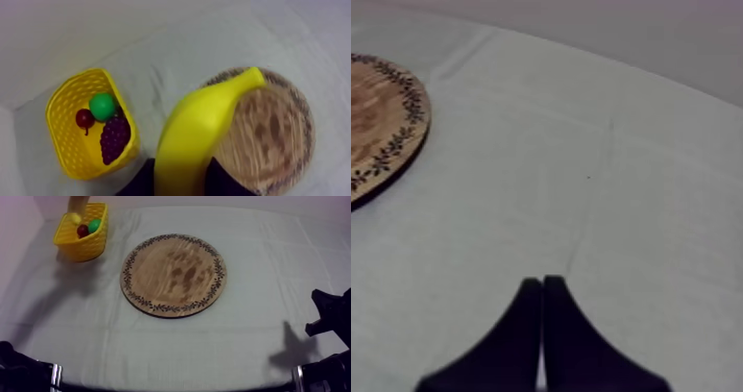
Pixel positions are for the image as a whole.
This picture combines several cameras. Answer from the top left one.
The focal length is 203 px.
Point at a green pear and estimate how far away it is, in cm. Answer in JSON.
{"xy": [103, 105], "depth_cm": 44.9}
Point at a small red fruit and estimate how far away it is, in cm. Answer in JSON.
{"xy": [84, 118], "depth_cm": 45.9}
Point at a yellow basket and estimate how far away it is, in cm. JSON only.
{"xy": [63, 141], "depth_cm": 39.3}
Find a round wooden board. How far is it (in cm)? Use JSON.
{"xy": [273, 139], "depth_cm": 43.5}
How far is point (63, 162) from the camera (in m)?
0.352
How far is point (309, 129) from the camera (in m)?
0.425
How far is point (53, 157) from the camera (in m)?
0.480
